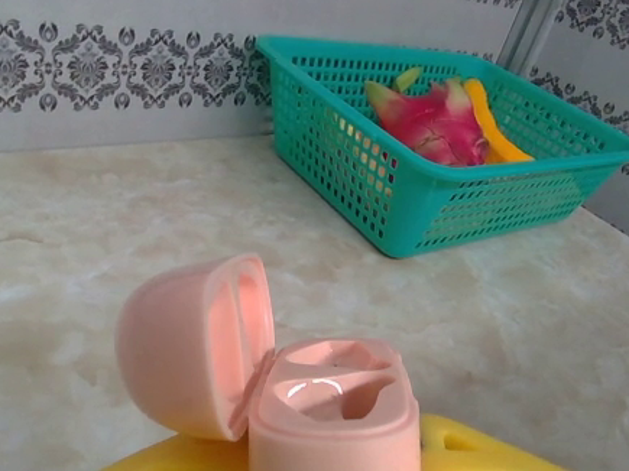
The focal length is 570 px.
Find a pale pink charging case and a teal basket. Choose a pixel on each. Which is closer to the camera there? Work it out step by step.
Pale pink charging case: at (330, 464), depth ≈ 6.0 cm
Teal basket: at (460, 211), depth ≈ 45.9 cm
Comparison: 6.0 < 45.9
Closer: pale pink charging case
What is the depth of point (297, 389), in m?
0.075
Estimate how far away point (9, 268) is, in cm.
34.6
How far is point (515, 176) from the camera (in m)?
0.453
